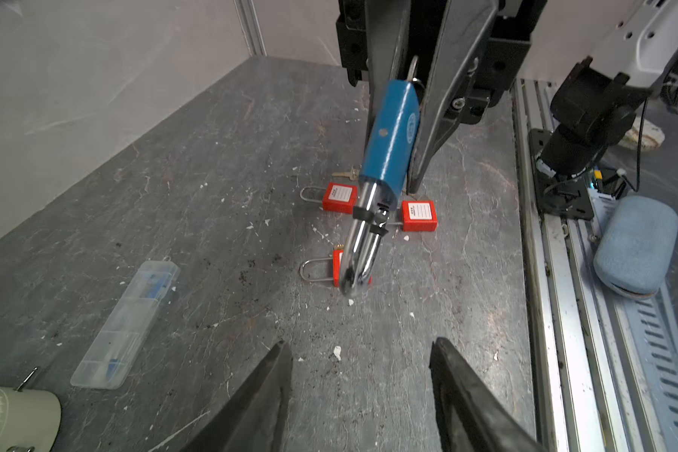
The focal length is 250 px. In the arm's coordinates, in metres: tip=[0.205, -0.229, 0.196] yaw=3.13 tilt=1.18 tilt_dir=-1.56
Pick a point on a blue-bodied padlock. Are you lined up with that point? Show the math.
Blue-bodied padlock: at (391, 133)
Where the gripper would land, going straight down: (369, 413)
Error right in the image ≈ 0.014 m
Error up in the image ≈ 0.052 m
Image right, in the arm's axes = (cos(yaw), sin(yaw)) = (cos(3.13), sin(3.13)) = (-1.000, 0.012)
Image up, in the arm's axes = (-sin(yaw), cos(yaw)) = (-0.012, -1.000)
Move = error right * image right + error up * image up = 0.014 * (-1.000, 0.012) + 0.052 * (-0.012, -1.000) = (-0.015, -0.052) m
Target = tip + move = (0.205, -0.229) + (-0.015, -0.052) = (0.190, -0.281) m
Length of the move = sqrt((-0.015)^2 + (-0.052)^2) = 0.054 m
Lined up (within 0.02 m)? 0.054 >= 0.02, so no
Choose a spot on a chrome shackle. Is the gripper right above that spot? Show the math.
Chrome shackle: at (358, 250)
Where the gripper would land, going straight down: (369, 413)
Error right in the image ≈ 0.002 m
Error up in the image ≈ 0.023 m
Image right, in the arm's axes = (cos(yaw), sin(yaw)) = (cos(3.13), sin(3.13)) = (-1.000, 0.012)
Image up, in the arm's axes = (-sin(yaw), cos(yaw)) = (-0.012, -1.000)
Move = error right * image right + error up * image up = 0.002 * (-1.000, 0.012) + 0.023 * (-0.012, -1.000) = (-0.002, -0.023) m
Target = tip + move = (0.205, -0.229) + (-0.002, -0.023) = (0.203, -0.252) m
Length of the move = sqrt((-0.002)^2 + (-0.023)^2) = 0.023 m
Lined up (within 0.02 m)? 0.023 >= 0.02, so no
